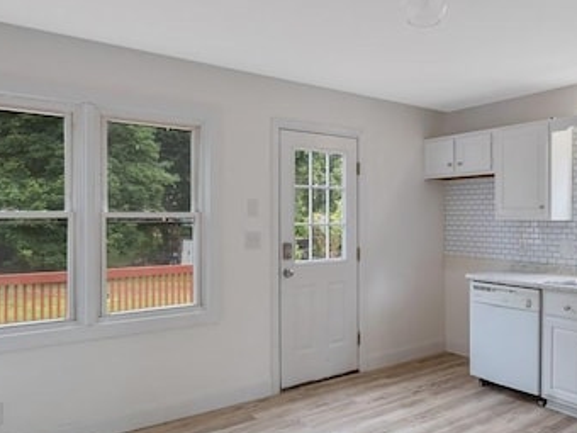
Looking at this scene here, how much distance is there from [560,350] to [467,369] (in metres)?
1.20

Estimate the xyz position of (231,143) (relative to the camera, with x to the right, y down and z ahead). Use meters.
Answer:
(-0.38, -0.53, 3.93)

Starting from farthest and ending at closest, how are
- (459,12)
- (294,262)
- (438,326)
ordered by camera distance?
(438,326) > (294,262) > (459,12)

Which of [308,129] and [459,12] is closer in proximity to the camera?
[459,12]

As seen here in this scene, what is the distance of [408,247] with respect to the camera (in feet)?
15.9

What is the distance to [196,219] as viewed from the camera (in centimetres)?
384

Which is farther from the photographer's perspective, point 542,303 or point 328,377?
point 328,377

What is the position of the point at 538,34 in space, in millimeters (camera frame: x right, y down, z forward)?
(1459, -1063, 2822)

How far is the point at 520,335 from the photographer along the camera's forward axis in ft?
11.8

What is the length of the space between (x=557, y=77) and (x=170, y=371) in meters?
3.49

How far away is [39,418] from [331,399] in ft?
6.04

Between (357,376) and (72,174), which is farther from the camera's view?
(357,376)

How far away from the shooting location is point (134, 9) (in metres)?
2.89

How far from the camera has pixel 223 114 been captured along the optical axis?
12.8ft

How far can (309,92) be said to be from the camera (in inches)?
168

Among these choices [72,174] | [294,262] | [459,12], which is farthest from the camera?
[294,262]

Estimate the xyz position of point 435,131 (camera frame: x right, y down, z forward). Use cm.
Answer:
(148, -85, 502)

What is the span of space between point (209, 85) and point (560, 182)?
2.77 meters

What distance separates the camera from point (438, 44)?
123 inches

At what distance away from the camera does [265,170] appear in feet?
13.3

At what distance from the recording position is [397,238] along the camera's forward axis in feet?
15.7

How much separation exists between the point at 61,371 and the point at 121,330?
38 centimetres

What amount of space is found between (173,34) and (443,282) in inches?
134
